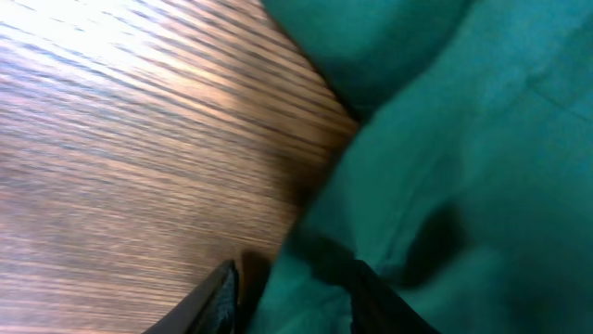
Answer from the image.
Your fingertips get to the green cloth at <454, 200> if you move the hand seven centimetres to the right, one centimetre up and three centimetres forward.
